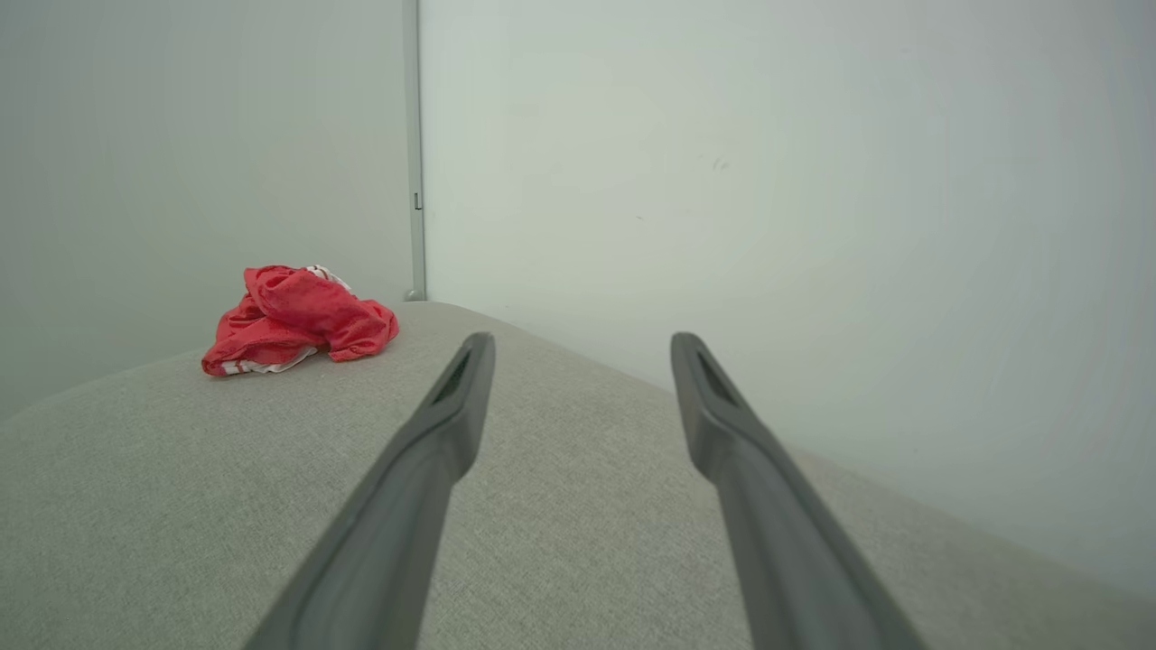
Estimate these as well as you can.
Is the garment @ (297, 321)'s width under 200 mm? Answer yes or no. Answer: Yes
